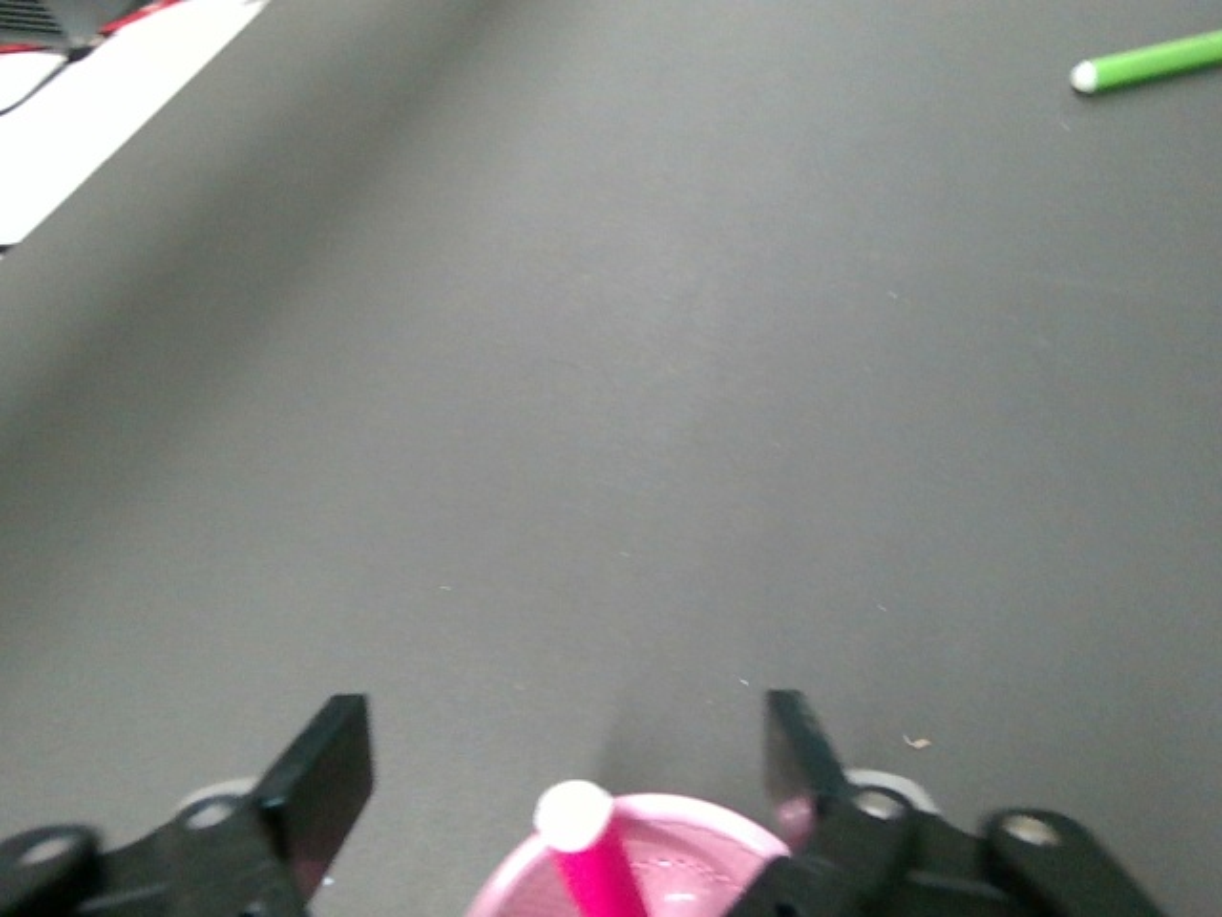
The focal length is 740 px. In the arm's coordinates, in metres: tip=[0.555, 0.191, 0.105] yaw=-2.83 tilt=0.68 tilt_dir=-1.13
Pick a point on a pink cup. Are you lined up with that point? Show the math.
Pink cup: pixel (678, 858)
Where the gripper would land if lowered vertically: (621, 818)
Error right in the picture ≈ 0.021 m
Error up in the picture ≈ -0.018 m
Picture right, in the arm's axes = (cos(yaw), sin(yaw)) = (cos(-2.83), sin(-2.83)) = (-0.952, -0.307)
Picture up, in the arm's axes = (-sin(yaw), cos(yaw)) = (0.307, -0.952)
Move = error right × picture right + error up × picture up = 0.021 × (-0.952, -0.307) + (-0.018) × (0.307, -0.952) = (-0.026, 0.011) m
New position = tip + move = (0.555, 0.191) + (-0.026, 0.011) = (0.529, 0.202) m
Length of the move = √((-0.026)² + 0.011²) = 0.028 m
Lined up (within 0.02 m)? 0.028 ≥ 0.02, so no
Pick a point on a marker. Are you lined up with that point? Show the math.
Marker: pixel (594, 870)
Where the gripper would land if lowered vertically: (621, 818)
Error right in the picture ≈ 0.004 m
Error up in the picture ≈ -0.023 m
Picture right, in the arm's axes = (cos(yaw), sin(yaw)) = (cos(-2.83), sin(-2.83)) = (-0.952, -0.307)
Picture up, in the arm's axes = (-sin(yaw), cos(yaw)) = (0.307, -0.952)
Move = error right × picture right + error up × picture up = 0.004 × (-0.952, -0.307) + (-0.023) × (0.307, -0.952) = (-0.011, 0.021) m
New position = tip + move = (0.555, 0.191) + (-0.011, 0.021) = (0.544, 0.212) m
Length of the move = √((-0.011)² + 0.021²) = 0.024 m
Lined up (within 0.02 m)? 0.024 ≥ 0.02, so no
